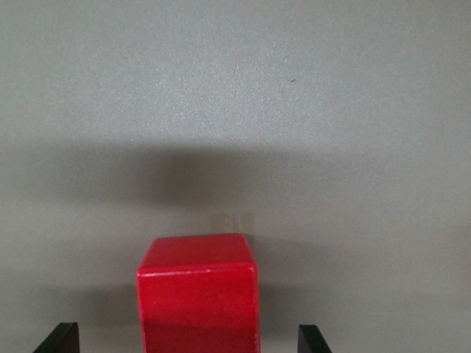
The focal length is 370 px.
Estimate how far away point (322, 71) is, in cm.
19.0
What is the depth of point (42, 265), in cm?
20.3
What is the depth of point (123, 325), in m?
0.210
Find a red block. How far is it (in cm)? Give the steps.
Position in the image: (198, 294)
Edges: (139, 309), (258, 301)
Size in pixels = sqrt((258 - 139)^2 + (309 - 301)^2) = 119 px
Actual size: about 5.0 cm
Depth = focal length * actual size / size in pixels = 370 * 5.0 / 119 = 15.5 cm
